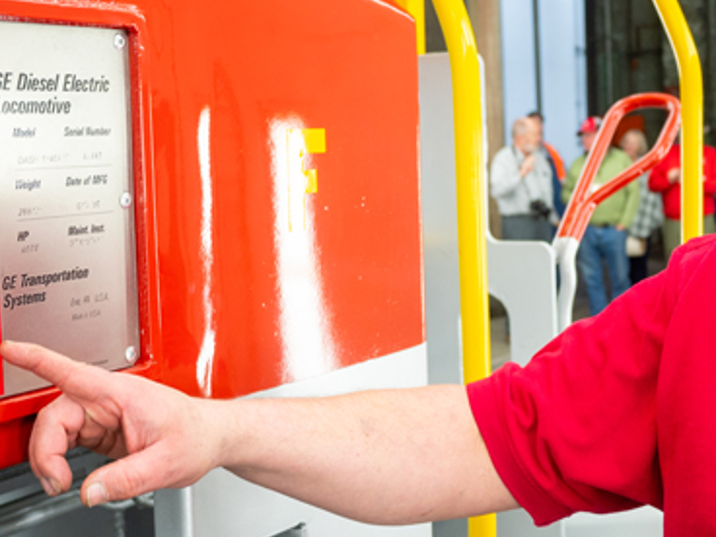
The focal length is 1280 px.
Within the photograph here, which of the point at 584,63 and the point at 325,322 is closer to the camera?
the point at 325,322

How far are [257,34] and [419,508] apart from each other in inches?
19.7

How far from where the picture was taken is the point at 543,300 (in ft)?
8.57

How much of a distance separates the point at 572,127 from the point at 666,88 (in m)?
3.59

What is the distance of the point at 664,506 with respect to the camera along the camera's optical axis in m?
1.33

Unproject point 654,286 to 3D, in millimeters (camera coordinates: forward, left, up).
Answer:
(1400, -330, -20)

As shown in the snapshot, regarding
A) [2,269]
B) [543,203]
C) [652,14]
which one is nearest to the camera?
[2,269]

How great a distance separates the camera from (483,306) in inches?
73.6

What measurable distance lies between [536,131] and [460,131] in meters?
7.37

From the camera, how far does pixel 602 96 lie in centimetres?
1449

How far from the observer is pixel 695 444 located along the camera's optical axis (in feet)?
4.05

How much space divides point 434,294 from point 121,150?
4.39 feet

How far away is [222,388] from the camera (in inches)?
47.9

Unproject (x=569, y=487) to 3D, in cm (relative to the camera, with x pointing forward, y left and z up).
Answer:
(138, -23, -24)

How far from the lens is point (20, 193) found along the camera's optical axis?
102cm

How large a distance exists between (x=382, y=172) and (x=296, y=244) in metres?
0.19

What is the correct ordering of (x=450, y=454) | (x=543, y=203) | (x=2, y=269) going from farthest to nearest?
(x=543, y=203), (x=450, y=454), (x=2, y=269)

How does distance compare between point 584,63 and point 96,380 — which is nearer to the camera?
point 96,380

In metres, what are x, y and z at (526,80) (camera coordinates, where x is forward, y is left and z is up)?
(17.38, -2.30, 2.56)

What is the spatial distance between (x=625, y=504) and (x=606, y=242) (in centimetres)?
786

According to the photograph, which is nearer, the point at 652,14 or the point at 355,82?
the point at 355,82

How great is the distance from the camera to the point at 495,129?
35.0 ft

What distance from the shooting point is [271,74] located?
127cm
